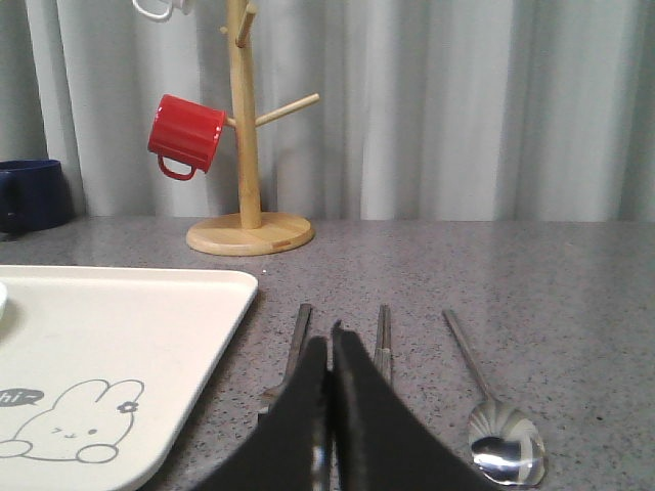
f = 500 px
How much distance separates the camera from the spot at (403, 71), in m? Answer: 0.618 m
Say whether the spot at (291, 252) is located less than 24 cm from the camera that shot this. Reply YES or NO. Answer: NO
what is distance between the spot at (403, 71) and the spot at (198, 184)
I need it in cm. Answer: 31.0 cm
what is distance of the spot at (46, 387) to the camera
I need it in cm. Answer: 31.1 cm
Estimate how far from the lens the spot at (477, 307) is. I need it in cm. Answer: 41.8 cm
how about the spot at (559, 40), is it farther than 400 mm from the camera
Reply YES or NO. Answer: YES
